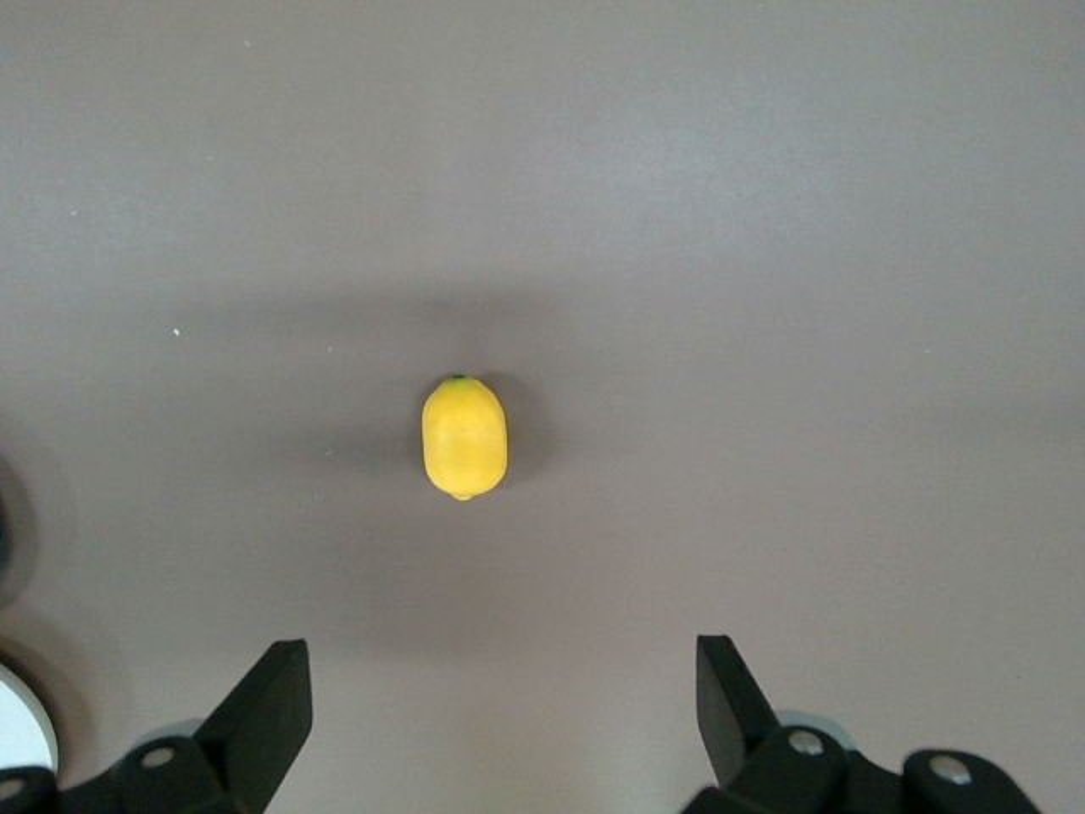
(1) I'm curious how long the lemon is.
Solution: roughly 86 mm
(2) If I'm looking through this camera, how far away is the lemon?
Solution: roughly 447 mm
(3) Quick check: the lemon wider than 24 mm? True or false?
Solution: true
